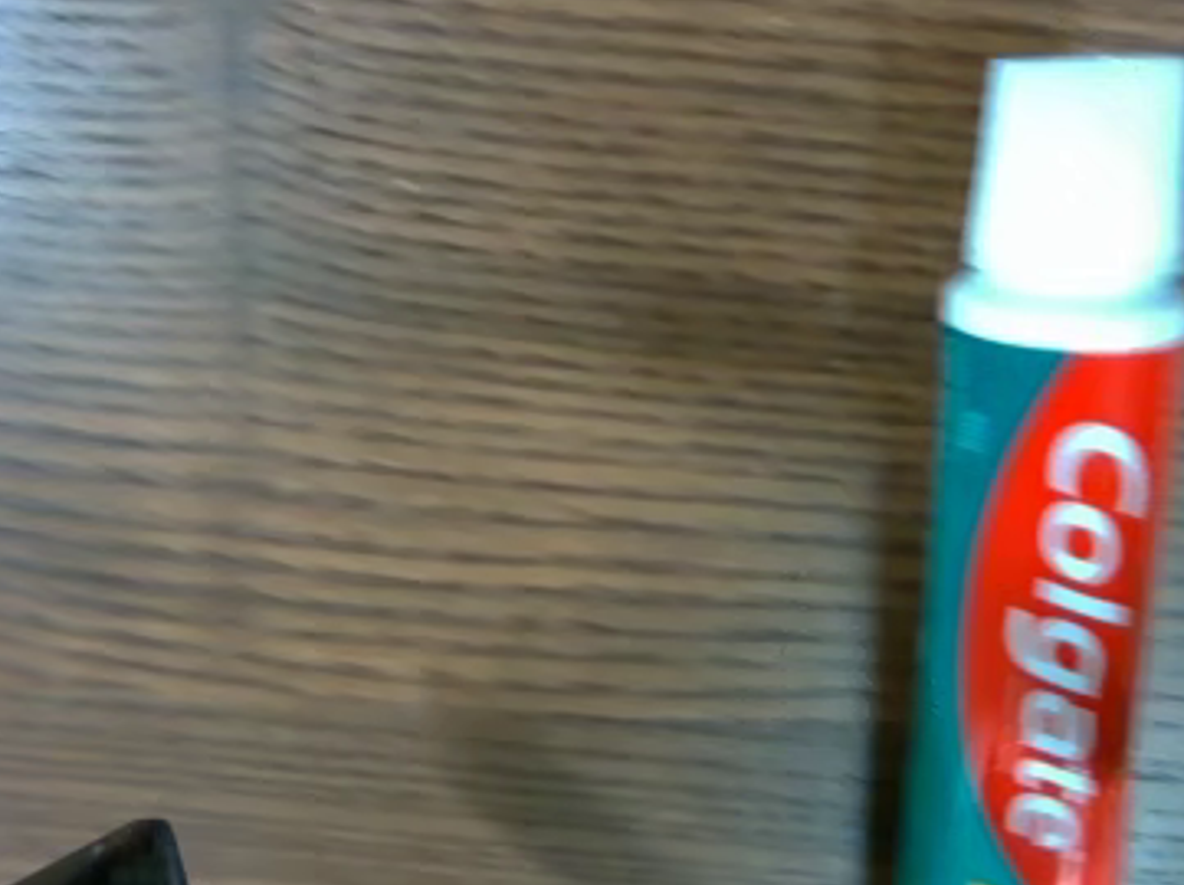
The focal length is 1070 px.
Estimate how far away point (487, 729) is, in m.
0.12
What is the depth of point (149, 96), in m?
0.10
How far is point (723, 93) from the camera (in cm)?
10.1
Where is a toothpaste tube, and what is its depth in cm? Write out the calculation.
Location: (1074, 322)
Opposite edges: (929, 560), (1148, 581)
Size in pixels = sqrt((1148 - 929)**2 + (581 - 560)**2) = 220 px
True size ~ 2.0 cm
Distance = focal length * true size / size in pixels = 1070 * 2.0 / 220 = 9.7 cm
